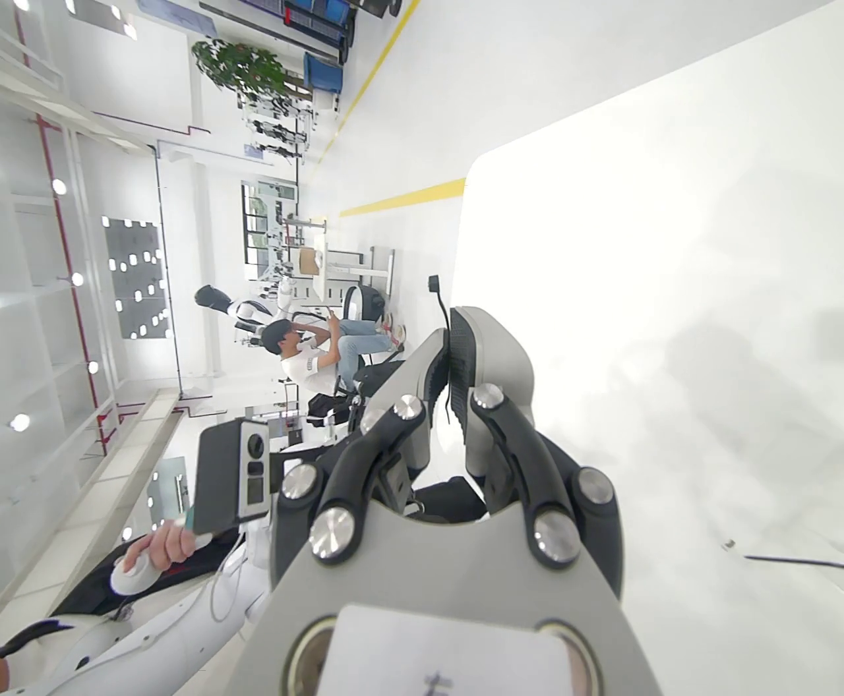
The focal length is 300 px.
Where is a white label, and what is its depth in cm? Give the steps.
Pixel: (382, 651)
Edges: (329, 650), (566, 650)
Apparent size = 566 - 329 = 237 px
Real size ≈ 3.4 cm
Distance = focal length × real size / apparent size = 300 × 3.4 / 237 = 4.3 cm
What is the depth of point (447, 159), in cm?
194.3
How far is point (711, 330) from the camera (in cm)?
24.1
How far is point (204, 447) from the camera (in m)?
0.188
